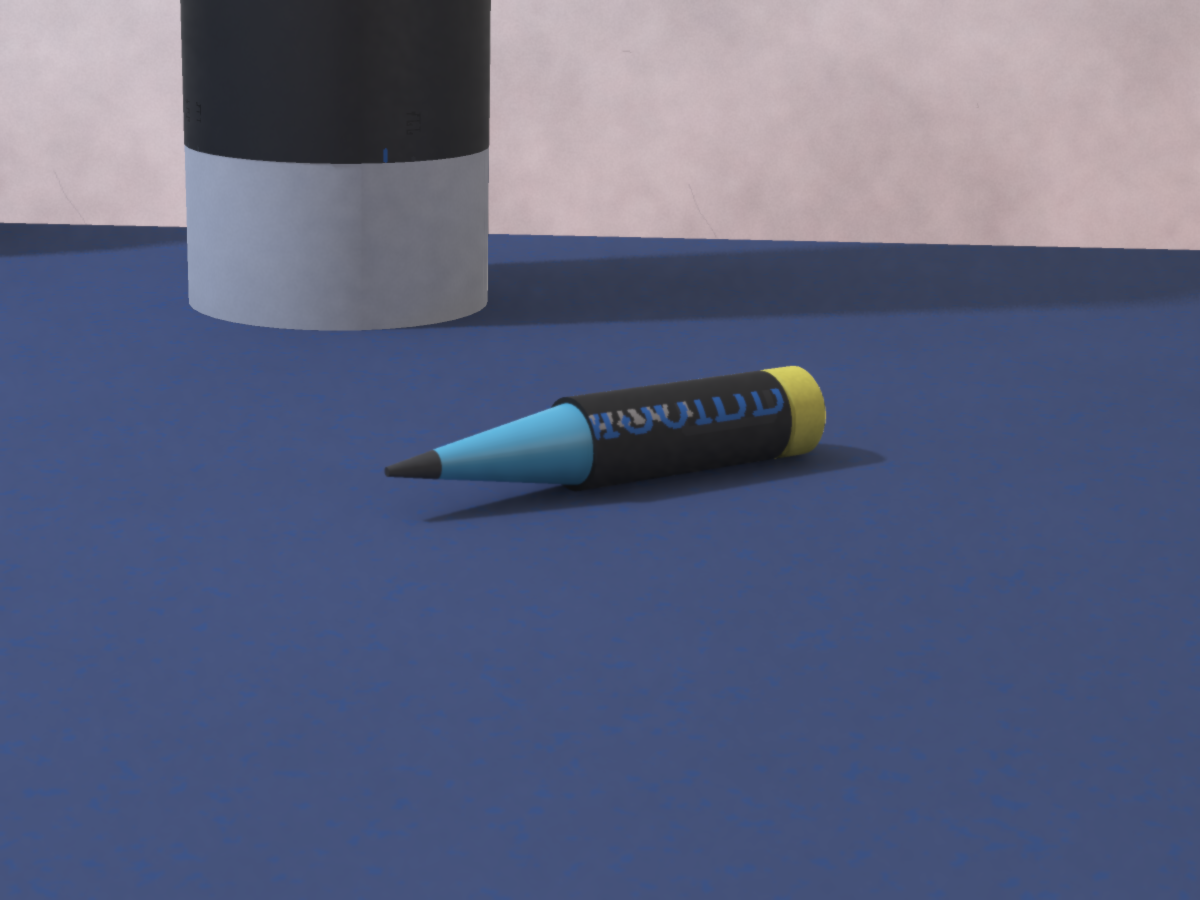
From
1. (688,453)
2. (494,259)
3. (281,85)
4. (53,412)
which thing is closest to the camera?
(688,453)

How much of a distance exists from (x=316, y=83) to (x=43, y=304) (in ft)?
0.314

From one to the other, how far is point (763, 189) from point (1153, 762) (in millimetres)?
579

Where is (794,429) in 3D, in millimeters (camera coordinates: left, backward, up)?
(-37, -408, 4)

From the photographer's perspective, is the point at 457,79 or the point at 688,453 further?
the point at 457,79

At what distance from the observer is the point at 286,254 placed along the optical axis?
51.5cm

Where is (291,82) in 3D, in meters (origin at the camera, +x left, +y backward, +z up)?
(0.072, -0.504, 0.086)

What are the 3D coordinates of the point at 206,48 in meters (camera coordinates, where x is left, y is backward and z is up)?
(0.093, -0.514, 0.095)

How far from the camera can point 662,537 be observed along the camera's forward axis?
1.200 feet

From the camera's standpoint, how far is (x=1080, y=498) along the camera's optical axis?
0.394 metres

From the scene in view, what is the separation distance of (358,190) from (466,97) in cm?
3.7

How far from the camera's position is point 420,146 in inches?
20.29

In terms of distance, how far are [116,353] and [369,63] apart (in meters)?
0.089

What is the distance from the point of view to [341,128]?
0.507 meters

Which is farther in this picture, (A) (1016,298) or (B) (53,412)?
(A) (1016,298)

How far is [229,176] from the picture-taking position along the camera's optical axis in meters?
0.517

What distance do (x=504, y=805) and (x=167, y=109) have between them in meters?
0.616

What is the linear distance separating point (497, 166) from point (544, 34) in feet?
0.176

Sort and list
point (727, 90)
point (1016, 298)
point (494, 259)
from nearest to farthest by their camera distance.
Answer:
point (1016, 298)
point (494, 259)
point (727, 90)

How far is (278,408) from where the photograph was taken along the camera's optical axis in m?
0.445

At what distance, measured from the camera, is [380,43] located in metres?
0.504

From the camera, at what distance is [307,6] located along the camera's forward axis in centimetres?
49.9

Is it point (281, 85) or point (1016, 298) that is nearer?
point (281, 85)
